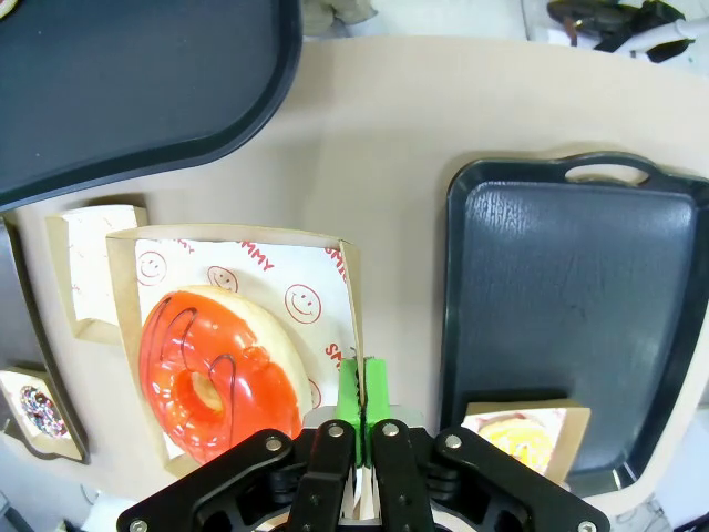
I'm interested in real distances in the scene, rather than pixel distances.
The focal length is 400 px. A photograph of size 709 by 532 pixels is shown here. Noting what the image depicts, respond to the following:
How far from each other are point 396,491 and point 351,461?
1.6cm

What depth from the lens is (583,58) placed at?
0.866 feet

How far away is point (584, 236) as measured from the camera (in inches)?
12.29

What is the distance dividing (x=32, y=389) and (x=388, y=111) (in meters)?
0.564

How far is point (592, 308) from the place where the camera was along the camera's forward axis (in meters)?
0.333

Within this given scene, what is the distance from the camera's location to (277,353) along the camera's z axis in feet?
0.480

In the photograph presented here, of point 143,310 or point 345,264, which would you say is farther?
point 143,310

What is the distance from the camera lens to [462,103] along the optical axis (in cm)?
28.9

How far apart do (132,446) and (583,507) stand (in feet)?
1.845

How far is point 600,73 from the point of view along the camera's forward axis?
0.267 meters

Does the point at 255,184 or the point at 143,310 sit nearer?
the point at 143,310

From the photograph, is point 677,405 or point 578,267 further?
point 677,405

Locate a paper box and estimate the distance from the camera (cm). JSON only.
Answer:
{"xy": [255, 264], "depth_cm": 15.5}

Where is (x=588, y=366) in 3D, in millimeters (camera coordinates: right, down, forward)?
(231, 92, 354)

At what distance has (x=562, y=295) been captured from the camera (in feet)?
1.087

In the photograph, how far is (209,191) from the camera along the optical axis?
1.077ft

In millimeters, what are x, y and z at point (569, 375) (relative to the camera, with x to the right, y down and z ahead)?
(211, 100, 358)

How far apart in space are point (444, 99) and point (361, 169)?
0.285 feet
